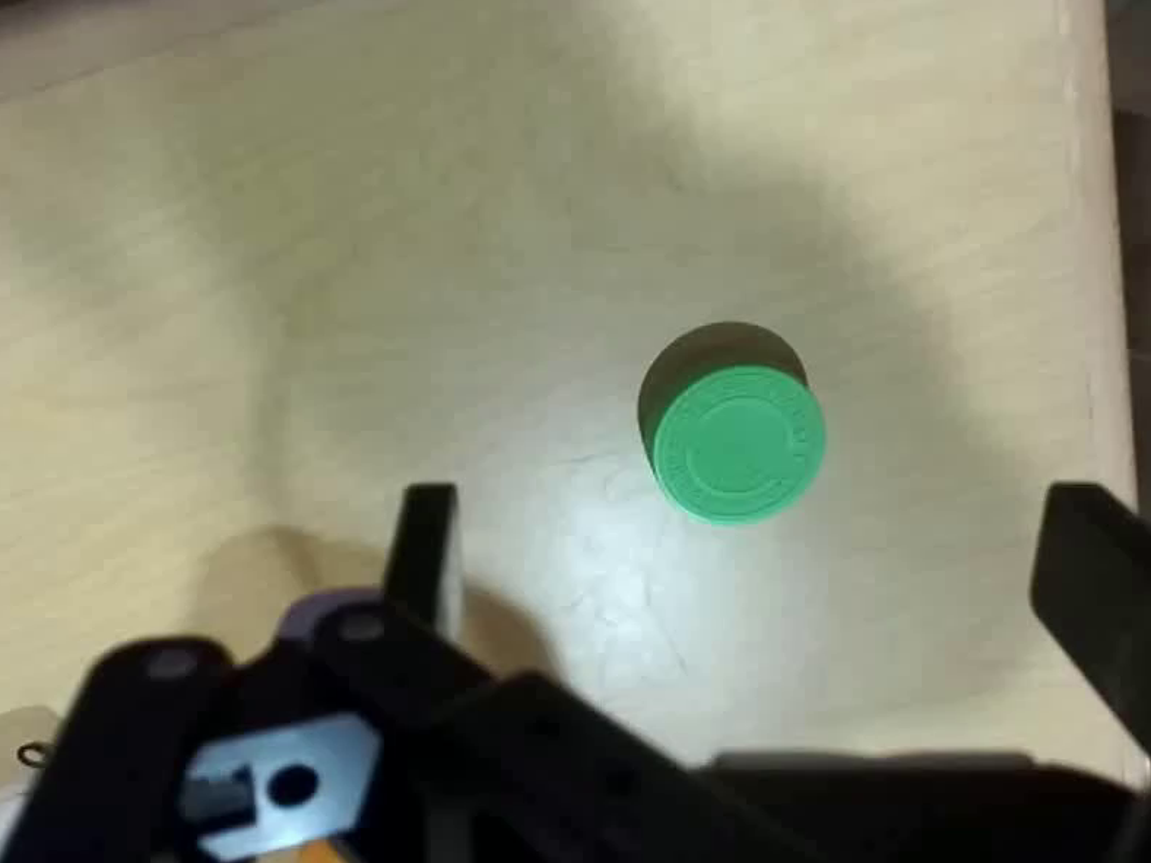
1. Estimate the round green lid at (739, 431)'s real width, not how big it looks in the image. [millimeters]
69 millimeters
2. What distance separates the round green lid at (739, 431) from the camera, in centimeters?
41.2 centimeters
